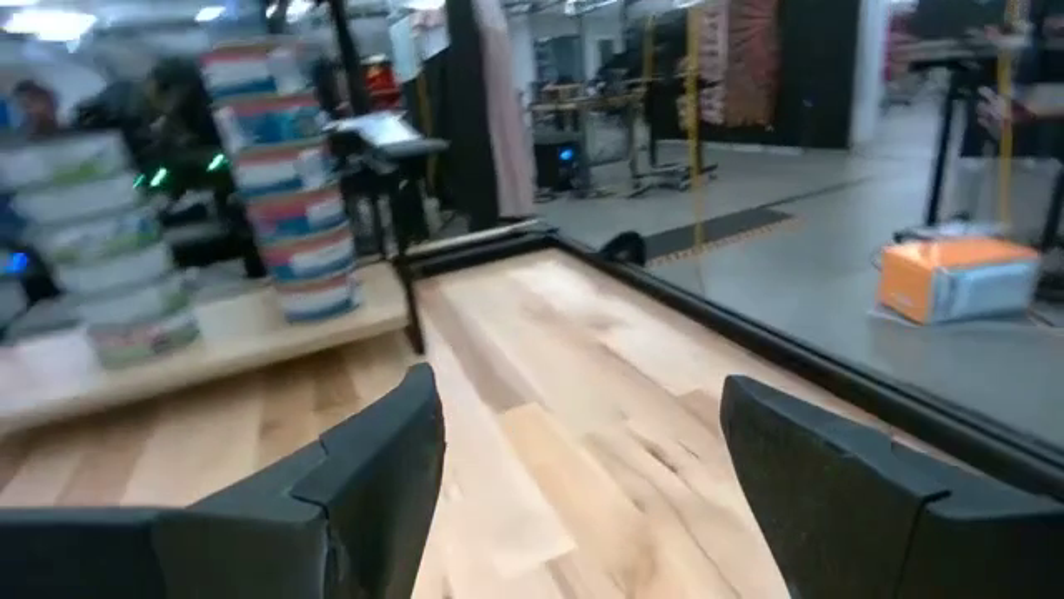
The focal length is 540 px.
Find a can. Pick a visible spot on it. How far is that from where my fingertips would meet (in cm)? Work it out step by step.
Where the fingertips would meet: pixel (591, 398), depth ≈ 10.9 cm
Can: pixel (311, 257), depth ≈ 49.6 cm
Forward = object depth - fingertip depth = 49.6 - 10.9 = 38.7 cm
Right of the fingertips ≈ -22.1 cm
Down from the fingertips ≈ -6.4 cm
Distance = √(forward² + right² + down²) = √(38.7² + (-22.1)² + (-6.4)²) = 45.0 cm
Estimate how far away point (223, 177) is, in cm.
58.6
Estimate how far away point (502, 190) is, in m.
4.686
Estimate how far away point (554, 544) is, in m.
0.292
